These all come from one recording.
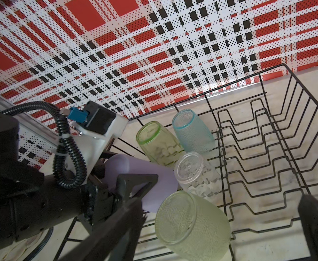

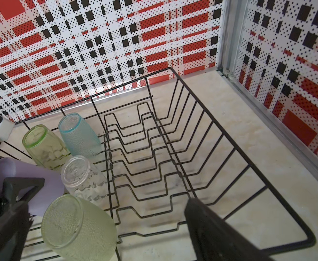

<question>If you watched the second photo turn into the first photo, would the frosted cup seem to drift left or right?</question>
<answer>Right.</answer>
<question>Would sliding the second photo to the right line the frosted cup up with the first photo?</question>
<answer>Yes.</answer>
